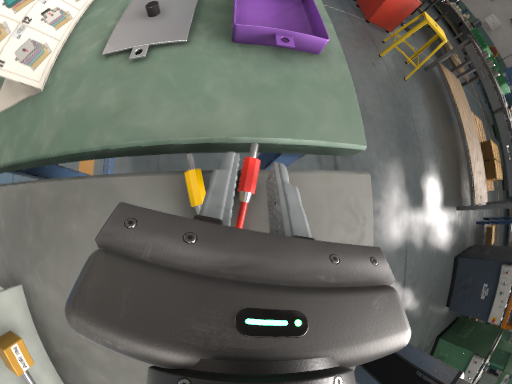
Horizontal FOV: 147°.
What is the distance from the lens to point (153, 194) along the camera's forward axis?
0.510 feet

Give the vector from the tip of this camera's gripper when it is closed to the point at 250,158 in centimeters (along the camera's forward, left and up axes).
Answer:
(0.7, 0.2, 0.9)

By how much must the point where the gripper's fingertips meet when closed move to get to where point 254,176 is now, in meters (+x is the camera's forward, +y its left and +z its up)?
(0.008, -0.001, -0.006)

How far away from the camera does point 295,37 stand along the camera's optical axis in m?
0.171

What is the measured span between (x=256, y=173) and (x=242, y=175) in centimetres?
1.1

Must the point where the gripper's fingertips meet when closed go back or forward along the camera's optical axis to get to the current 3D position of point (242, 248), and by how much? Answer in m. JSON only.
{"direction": "back", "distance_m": 0.091}

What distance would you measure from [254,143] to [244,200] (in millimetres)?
49

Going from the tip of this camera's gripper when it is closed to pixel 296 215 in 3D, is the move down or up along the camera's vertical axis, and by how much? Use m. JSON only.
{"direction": "down", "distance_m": 0.030}

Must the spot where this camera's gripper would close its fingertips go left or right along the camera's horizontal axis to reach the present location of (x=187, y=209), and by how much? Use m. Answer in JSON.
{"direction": "left", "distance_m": 0.055}

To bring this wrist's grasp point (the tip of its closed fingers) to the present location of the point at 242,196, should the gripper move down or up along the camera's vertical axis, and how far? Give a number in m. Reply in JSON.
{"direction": "down", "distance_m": 0.021}

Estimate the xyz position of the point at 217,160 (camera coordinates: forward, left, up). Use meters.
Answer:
(0.987, 0.194, 0.159)

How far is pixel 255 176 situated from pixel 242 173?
1.1cm

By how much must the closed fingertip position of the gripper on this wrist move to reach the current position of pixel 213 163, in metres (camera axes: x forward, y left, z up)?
(0.830, 0.212, 0.126)

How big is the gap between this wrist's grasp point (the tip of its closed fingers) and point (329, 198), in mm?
83

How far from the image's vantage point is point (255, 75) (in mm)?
182

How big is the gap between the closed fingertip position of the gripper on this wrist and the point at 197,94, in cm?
9.4

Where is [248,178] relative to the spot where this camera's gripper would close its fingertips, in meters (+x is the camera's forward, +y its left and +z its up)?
(0.006, 0.004, -0.007)

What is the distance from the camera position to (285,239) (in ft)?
0.224

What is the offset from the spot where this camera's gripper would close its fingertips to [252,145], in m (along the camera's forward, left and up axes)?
(0.013, 0.001, 0.021)

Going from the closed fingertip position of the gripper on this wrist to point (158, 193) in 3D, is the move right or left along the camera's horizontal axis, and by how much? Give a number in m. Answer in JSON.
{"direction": "left", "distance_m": 0.081}
